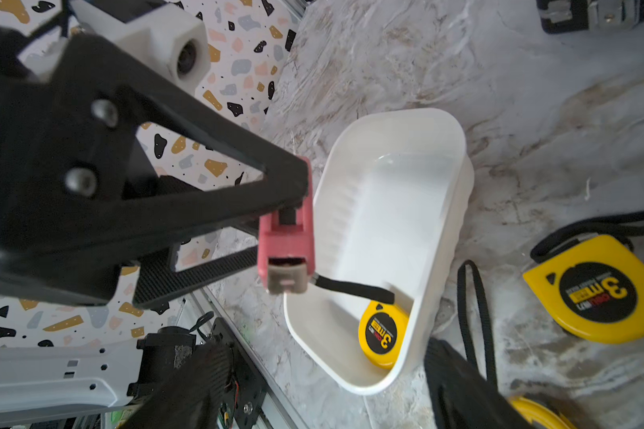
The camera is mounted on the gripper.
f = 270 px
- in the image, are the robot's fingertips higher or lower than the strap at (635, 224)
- Lower.
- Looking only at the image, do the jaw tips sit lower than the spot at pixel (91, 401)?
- No.
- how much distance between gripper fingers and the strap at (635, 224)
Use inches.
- 9.0 in.
